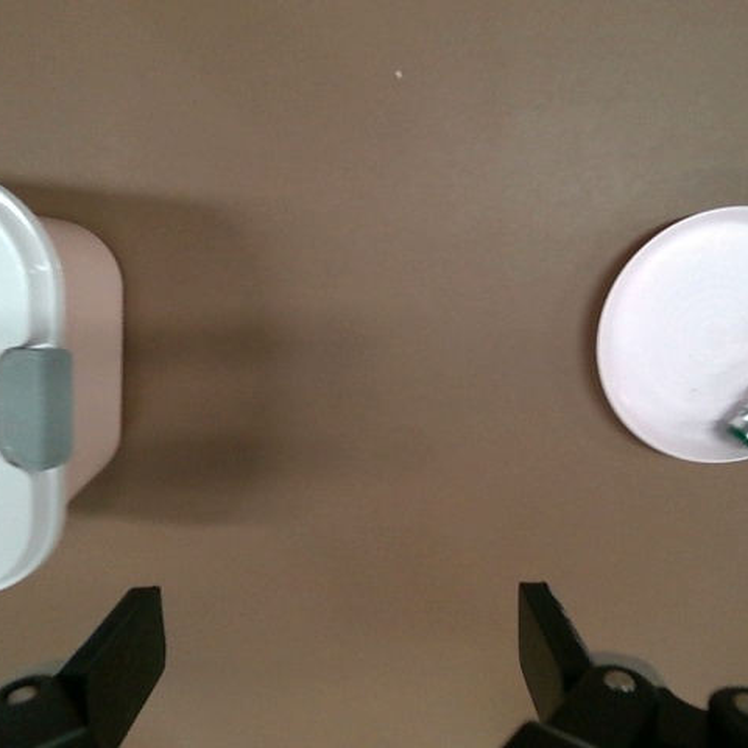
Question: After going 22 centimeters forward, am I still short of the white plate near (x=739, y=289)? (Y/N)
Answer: Y

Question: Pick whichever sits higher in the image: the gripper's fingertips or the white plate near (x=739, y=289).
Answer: In the image, the white plate near (x=739, y=289) appears higher than the gripper's fingertips.

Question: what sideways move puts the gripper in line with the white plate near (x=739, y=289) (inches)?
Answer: 10.8 inches right, more or less.

